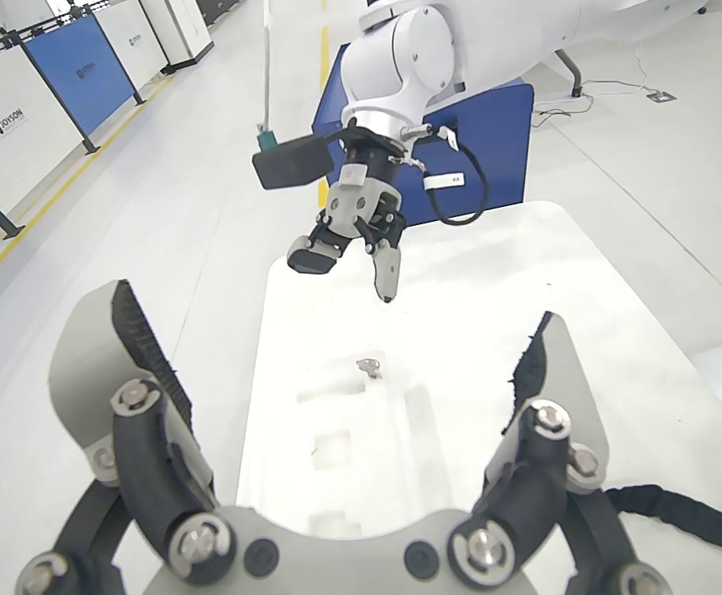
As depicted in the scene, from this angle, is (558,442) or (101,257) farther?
(101,257)

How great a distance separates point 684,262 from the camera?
4.444 ft

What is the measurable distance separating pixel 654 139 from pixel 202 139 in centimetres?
318.8

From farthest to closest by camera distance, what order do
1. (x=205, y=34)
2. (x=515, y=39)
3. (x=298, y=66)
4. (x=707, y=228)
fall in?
(x=205, y=34), (x=298, y=66), (x=707, y=228), (x=515, y=39)

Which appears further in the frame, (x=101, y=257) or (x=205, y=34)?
(x=205, y=34)

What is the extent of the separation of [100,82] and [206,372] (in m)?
4.241

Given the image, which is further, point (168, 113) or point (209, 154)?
point (168, 113)

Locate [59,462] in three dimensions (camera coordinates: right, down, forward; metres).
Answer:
(-1.079, 0.591, 1.249)

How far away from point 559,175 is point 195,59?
5.587m

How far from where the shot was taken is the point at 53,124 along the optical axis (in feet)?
10.514

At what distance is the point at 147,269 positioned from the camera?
1.975 m

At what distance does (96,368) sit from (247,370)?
1370 millimetres

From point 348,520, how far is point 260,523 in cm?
39.0

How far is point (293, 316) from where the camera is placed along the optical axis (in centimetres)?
67.5

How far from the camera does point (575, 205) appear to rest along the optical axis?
1.692 m

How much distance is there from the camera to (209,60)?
5300 millimetres

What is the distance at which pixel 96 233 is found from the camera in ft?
7.916

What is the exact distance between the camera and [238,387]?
1327 millimetres

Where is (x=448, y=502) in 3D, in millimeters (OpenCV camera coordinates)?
(98, 229, 420)

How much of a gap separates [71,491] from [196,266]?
1.096 meters

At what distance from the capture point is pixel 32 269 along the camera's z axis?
2.276 m

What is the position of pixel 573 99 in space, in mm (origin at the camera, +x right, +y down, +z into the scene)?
(1337, -1249, 2355)

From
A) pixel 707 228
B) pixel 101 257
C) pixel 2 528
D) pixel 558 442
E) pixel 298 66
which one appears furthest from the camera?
pixel 298 66
